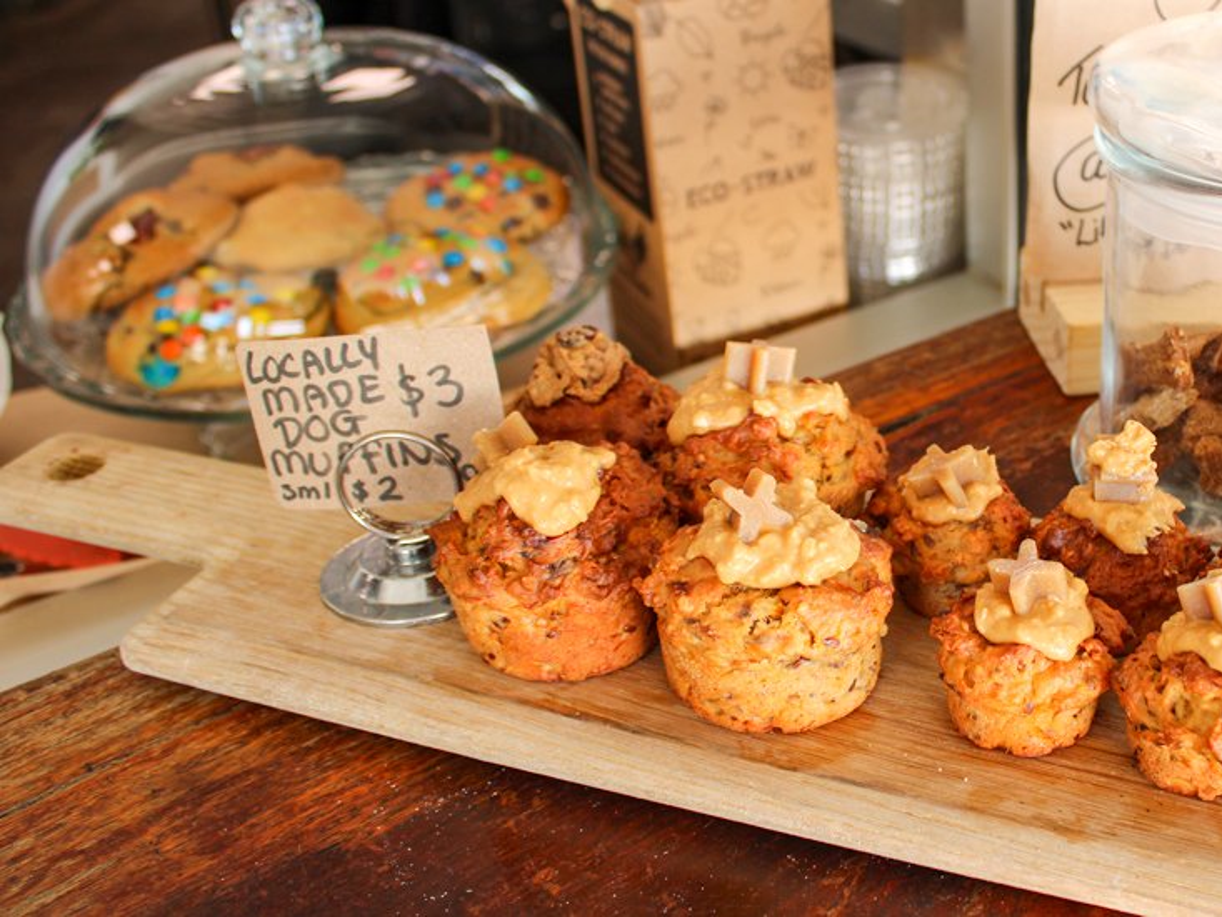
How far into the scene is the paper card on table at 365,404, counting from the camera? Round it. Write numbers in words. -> sixty-three centimetres
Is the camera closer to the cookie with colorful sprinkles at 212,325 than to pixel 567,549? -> no
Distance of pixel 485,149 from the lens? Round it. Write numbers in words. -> eighty-seven centimetres
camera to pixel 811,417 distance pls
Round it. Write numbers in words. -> sixty-three centimetres
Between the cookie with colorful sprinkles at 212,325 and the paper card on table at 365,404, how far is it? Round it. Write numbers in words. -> eighteen centimetres
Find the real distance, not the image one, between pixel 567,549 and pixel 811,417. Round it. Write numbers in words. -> nine centimetres
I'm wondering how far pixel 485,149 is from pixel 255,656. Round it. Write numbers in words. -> thirty-one centimetres
